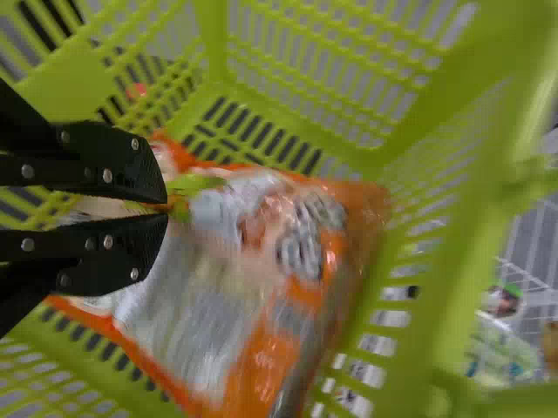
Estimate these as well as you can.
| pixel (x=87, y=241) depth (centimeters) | 12 |
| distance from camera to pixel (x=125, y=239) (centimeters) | 14 |
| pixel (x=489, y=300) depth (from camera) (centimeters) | 53 |
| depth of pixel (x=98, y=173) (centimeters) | 12 |
